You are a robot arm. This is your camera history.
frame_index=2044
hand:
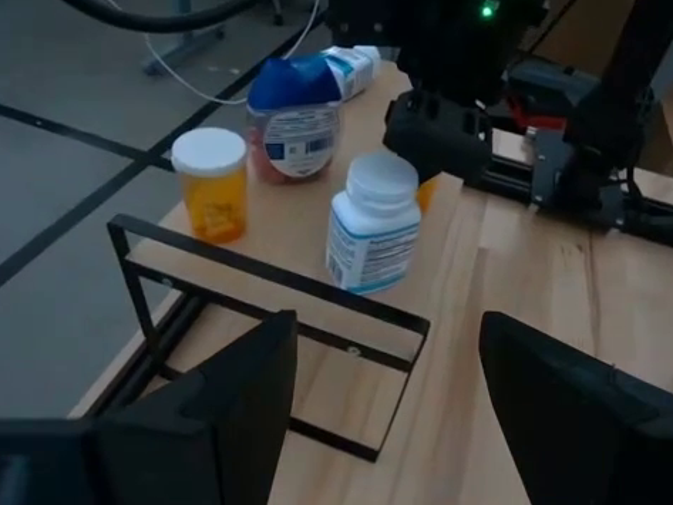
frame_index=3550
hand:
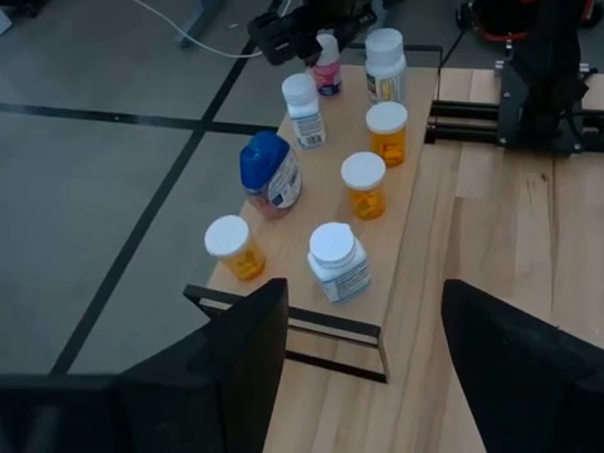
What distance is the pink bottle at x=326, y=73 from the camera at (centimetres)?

roughly 53.9 cm

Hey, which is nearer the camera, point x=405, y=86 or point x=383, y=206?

point x=383, y=206

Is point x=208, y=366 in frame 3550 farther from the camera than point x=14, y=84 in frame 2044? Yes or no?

no

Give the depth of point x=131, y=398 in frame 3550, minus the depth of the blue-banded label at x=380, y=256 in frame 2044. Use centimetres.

-23.9 cm

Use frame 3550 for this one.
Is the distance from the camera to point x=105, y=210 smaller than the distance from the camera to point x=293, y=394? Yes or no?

no

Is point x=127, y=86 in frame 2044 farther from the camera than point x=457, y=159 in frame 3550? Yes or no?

yes

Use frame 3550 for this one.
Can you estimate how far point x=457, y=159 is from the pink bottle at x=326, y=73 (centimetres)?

roughly 26.5 cm

